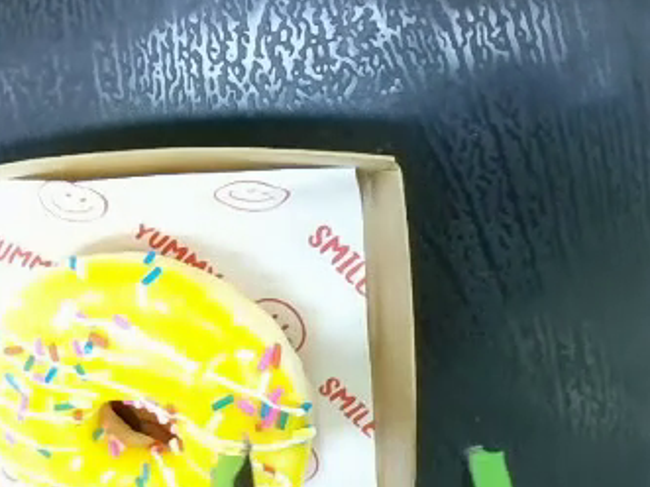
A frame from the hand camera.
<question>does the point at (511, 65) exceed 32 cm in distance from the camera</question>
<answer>no</answer>
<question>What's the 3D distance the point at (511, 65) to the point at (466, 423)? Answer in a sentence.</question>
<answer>I'd say 9.9 cm.</answer>
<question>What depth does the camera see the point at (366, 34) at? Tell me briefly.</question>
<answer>16.4 cm or so.</answer>
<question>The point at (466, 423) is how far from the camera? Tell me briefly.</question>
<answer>Roughly 19.5 cm.</answer>
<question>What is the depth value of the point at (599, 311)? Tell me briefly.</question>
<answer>Estimated at 17.9 cm.</answer>
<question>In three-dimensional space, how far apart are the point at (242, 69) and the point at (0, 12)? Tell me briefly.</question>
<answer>About 7.1 cm.</answer>
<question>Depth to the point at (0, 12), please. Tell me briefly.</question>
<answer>About 17.4 cm from the camera.</answer>
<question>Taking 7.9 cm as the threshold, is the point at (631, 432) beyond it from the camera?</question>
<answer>yes</answer>
